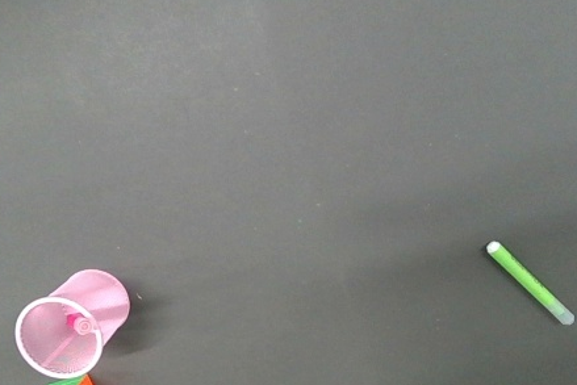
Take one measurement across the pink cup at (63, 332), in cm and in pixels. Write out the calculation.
Actual size: about 12.3 cm
Edge pixels: (31, 365), (116, 280)
Size in the image = sqrt((116 - 31)^2 + (365 - 280)^2) = 120 px
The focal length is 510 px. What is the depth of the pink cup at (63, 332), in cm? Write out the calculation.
Distance from the camera = focal length * actual size / size in the image = 510 * 12.3 / 120 = 52.3 cm
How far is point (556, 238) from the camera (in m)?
0.550
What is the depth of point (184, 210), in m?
0.569
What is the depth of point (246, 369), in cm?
61.5
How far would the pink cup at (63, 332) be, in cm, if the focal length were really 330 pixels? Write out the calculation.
Distance from the camera = focal length * actual size / size in the image = 330 * 12.3 / 120 = 33.8 cm
